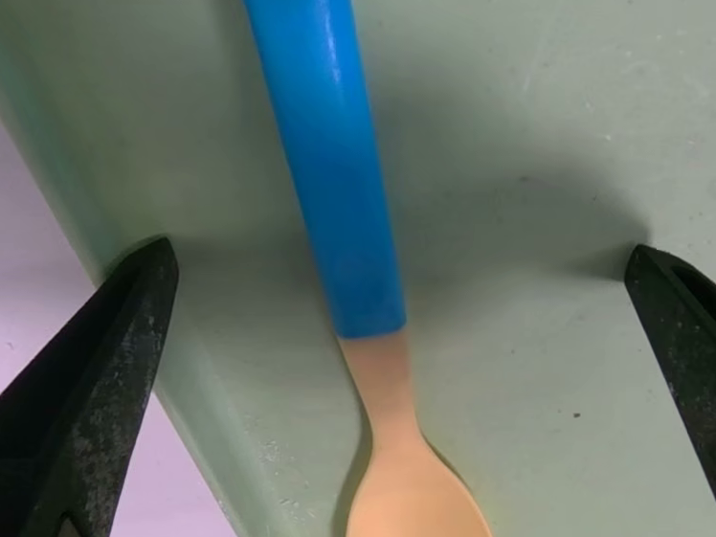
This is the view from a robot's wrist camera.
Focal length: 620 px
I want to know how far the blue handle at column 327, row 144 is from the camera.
About 10.6cm
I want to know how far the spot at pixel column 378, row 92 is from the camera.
About 11.2cm
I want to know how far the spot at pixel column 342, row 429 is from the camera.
About 15.1cm
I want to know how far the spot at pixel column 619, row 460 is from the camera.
About 15.9cm
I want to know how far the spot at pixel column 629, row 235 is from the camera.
About 12.5cm
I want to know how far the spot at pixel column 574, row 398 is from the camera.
About 14.9cm
